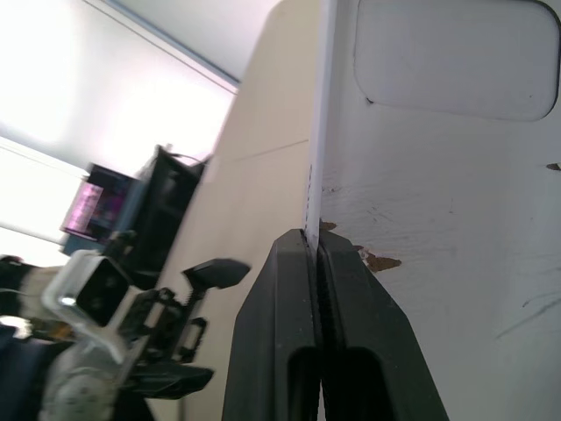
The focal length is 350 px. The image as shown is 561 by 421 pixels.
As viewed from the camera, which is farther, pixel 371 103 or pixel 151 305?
pixel 151 305

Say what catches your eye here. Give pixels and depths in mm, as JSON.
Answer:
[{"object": "lid", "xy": [439, 176], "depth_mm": 112}]

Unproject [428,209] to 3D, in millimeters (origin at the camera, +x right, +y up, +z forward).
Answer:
(48, 0, 109)

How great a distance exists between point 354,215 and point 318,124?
0.030 meters

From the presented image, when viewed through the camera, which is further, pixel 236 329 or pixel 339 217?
pixel 339 217

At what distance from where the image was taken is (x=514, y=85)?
128 mm

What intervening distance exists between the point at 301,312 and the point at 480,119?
0.102 m

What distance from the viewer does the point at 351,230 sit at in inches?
3.99

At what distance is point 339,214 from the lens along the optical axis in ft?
0.336

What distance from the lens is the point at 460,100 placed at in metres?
0.120

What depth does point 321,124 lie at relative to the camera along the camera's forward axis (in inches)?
3.48

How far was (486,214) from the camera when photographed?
0.112 m

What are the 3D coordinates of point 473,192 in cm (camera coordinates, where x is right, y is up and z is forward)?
(6.5, 0.6, 11.3)

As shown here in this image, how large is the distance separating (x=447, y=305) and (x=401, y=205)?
34 millimetres

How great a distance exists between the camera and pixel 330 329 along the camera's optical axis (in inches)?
2.49

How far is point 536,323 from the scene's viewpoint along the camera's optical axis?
109mm

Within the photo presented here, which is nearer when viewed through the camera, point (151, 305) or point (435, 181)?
point (435, 181)

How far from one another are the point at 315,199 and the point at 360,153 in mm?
34
